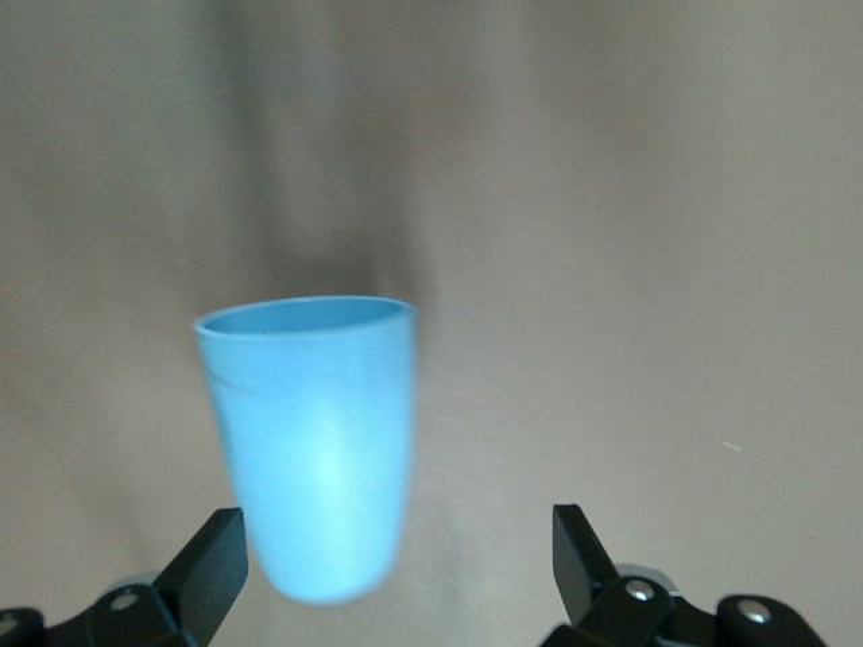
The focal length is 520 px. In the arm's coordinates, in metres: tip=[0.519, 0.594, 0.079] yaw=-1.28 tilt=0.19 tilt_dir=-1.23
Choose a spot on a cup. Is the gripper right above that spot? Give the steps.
Cup: at (310, 374)
Spot straight below the gripper: (390, 480)
Offset right in the image ~ -0.025 m
Offset up in the image ~ 0.044 m
Image right, in the arm's axes = (cos(yaw), sin(yaw)) = (cos(-1.28), sin(-1.28)) = (0.287, -0.958)
Image up, in the arm's axes = (-sin(yaw), cos(yaw)) = (0.958, 0.287)
Move = offset right * image right + offset up * image up = -0.025 * (0.287, -0.958) + 0.044 * (0.958, 0.287) = (0.035, 0.037) m
Goal = tip + move = (0.519, 0.594) + (0.035, 0.037) = (0.554, 0.631) m
Length of the move = sqrt(0.035**2 + 0.037**2) = 0.051 m
Lined up (within 0.02 m)? 0.051 >= 0.02, so no
